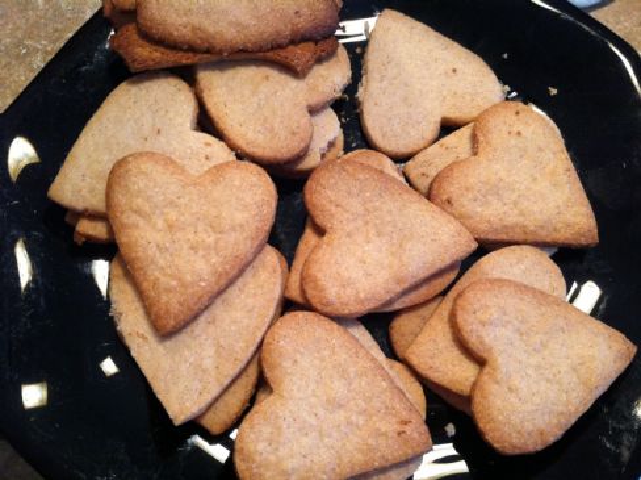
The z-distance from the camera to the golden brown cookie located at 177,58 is 0.376 meters.
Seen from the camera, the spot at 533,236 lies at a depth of 0.380 meters.
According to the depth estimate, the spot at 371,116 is 0.398 meters from the camera.
